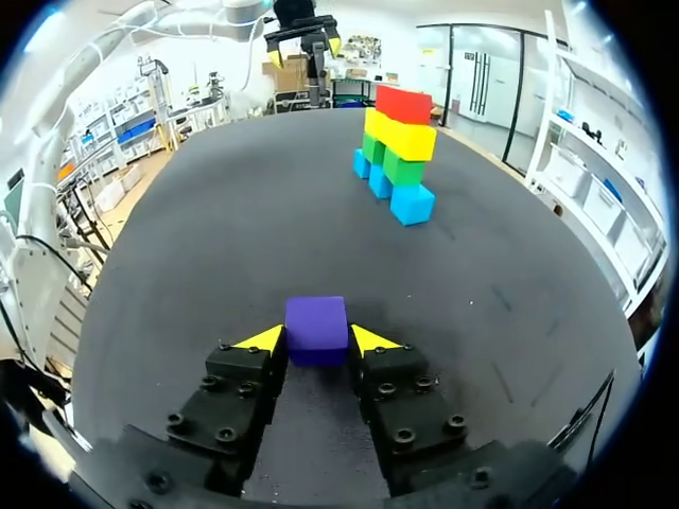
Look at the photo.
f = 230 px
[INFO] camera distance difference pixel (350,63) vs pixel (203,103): 68.1 in
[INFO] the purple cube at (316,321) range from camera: 3.8 in
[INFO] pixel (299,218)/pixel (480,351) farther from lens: Pixel (299,218)
